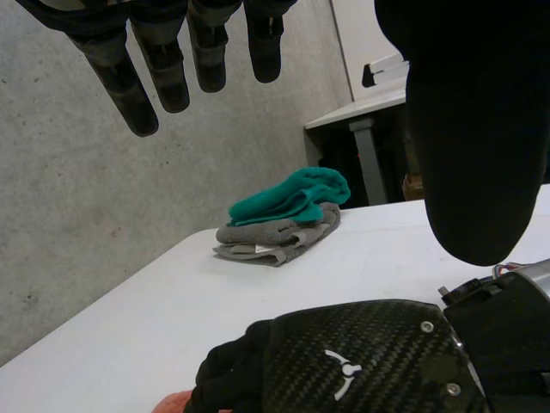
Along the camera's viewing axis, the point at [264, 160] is 1367 mm out.
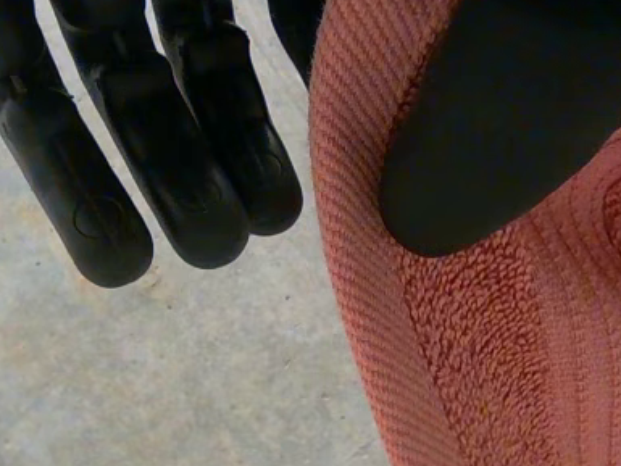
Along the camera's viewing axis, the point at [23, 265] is 634 mm out.
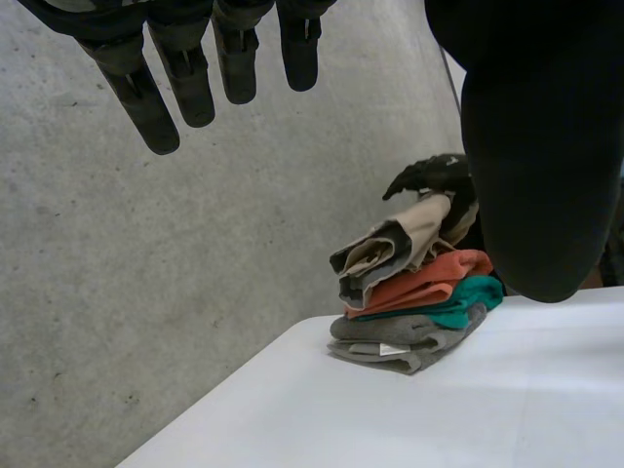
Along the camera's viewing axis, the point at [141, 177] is 708 mm out.
